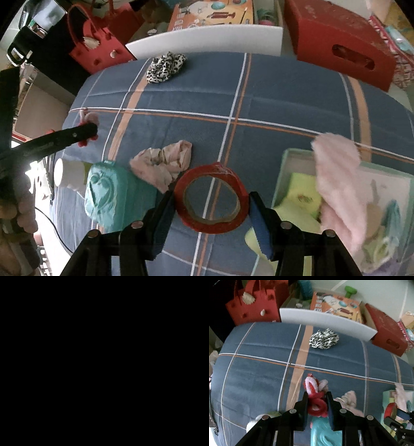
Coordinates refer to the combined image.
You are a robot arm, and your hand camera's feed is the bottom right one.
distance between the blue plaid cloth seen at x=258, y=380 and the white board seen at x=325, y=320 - 0.298 m
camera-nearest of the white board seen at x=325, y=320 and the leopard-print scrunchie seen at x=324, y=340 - the leopard-print scrunchie
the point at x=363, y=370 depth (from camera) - 0.253 m
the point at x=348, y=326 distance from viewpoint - 0.310 m
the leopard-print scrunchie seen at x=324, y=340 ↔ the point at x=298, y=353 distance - 0.083 m
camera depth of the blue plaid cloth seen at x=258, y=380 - 0.205 m
